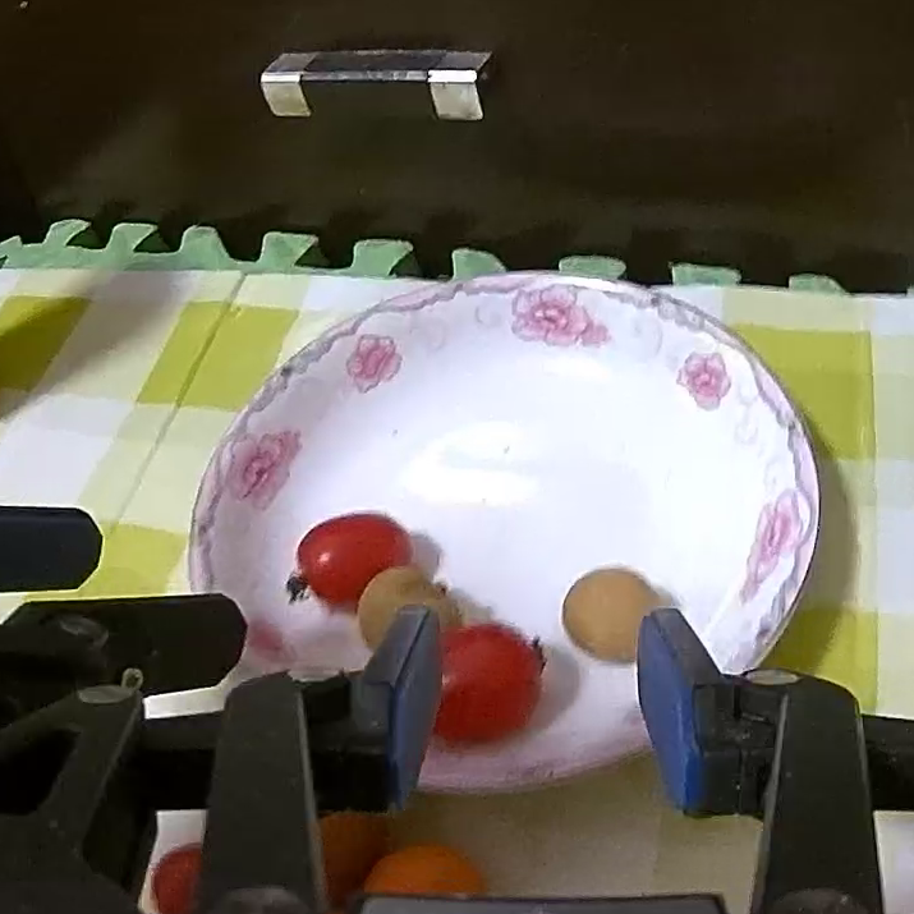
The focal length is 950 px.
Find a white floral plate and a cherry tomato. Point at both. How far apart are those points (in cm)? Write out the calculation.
White floral plate: pixel (545, 425), depth ≈ 32.0 cm
Cherry tomato: pixel (347, 551), depth ≈ 26.8 cm
Gap in the image plane ≈ 6.7 cm
Depth gap = 32.0 − 26.8 = 5.2 cm
Total distance = √(gap in the image plane² + depth gap²) = √(6.7² + 5.2²) = 8.5 cm
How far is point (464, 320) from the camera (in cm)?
33.5
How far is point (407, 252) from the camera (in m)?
0.404
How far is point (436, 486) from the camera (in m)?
0.311
